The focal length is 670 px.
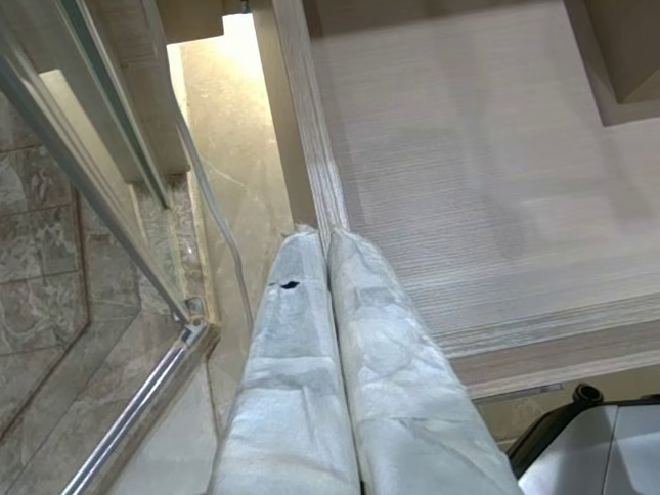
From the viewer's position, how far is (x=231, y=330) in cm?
74.2

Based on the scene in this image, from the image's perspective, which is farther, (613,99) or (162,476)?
(162,476)

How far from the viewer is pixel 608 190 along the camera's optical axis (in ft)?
1.752

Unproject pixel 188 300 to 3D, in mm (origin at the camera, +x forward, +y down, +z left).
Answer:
(704, 58, 153)

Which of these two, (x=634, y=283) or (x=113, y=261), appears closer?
(x=634, y=283)

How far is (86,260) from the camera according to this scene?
74.3 centimetres

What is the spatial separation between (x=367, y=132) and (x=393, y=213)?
69 millimetres

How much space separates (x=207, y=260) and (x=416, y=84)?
0.321 m

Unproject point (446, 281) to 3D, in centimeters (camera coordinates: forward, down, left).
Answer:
(50.2, 2.6, -8.4)

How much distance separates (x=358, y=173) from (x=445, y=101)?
0.305ft

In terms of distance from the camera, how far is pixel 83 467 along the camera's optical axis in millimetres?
648

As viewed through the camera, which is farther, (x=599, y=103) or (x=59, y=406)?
(x=59, y=406)

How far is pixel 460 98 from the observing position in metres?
0.546

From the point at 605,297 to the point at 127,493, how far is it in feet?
1.639

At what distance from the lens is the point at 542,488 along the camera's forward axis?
0.481 m

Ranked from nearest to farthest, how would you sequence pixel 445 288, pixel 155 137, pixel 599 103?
pixel 445 288 < pixel 599 103 < pixel 155 137

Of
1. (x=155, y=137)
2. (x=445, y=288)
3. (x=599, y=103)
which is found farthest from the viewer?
(x=155, y=137)

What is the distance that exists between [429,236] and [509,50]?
6.81 inches

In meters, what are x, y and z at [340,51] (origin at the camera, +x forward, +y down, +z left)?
(0.548, -0.157, -0.006)

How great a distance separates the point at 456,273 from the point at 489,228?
0.145 feet

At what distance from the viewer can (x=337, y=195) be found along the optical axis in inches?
14.91

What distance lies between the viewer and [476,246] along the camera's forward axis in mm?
512

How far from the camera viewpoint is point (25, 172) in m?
0.769
